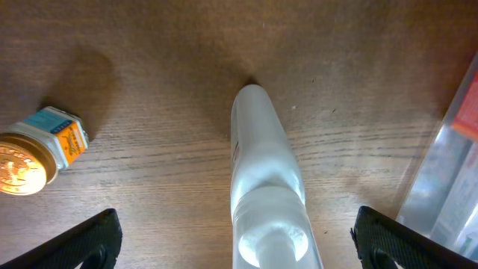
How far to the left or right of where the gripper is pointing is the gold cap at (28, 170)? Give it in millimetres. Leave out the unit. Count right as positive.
-125
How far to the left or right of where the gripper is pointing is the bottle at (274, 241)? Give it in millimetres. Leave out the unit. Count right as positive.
12
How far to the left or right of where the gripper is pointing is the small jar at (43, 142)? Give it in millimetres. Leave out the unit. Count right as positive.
-120
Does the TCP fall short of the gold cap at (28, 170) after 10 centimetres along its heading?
no
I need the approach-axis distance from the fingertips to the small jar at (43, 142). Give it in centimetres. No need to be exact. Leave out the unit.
6
